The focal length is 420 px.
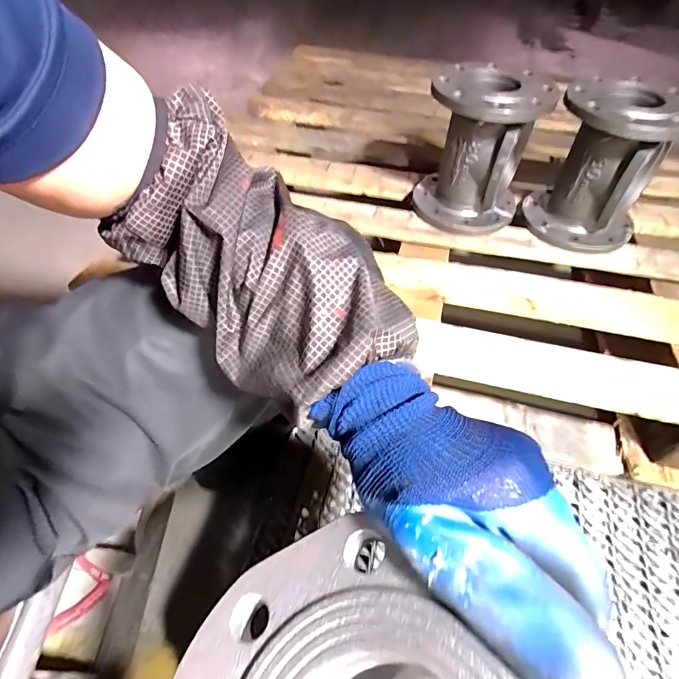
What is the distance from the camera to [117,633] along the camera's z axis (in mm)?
517

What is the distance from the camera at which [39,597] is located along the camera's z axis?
1.168ft

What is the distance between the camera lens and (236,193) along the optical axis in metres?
0.242

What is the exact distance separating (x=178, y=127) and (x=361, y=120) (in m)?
0.949

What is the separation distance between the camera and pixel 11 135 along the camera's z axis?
17.2 centimetres

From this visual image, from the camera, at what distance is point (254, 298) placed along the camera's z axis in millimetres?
242

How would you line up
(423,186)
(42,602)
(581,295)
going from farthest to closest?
(423,186)
(581,295)
(42,602)

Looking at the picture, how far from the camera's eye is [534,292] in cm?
66.9

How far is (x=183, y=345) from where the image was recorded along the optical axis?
0.307 meters

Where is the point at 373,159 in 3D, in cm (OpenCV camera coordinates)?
(7.6, -39.9, 94.2)

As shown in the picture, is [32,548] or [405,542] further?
[32,548]

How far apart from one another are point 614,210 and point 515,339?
31.6 centimetres

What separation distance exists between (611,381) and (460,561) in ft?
1.756

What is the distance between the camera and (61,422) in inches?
11.77

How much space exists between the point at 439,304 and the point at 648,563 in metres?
0.415

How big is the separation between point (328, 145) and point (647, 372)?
2.491 feet

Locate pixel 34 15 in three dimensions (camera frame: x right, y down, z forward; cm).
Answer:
(-12.0, -12.7, 16.7)

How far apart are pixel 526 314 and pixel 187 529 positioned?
0.608m

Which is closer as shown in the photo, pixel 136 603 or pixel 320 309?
pixel 320 309

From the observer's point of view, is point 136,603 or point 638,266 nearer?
point 136,603

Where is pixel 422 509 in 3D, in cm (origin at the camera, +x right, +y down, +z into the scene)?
(3.4, 6.9, 17.1)

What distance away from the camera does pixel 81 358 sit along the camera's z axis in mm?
293

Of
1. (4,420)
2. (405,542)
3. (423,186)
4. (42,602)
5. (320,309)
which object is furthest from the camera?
(423,186)
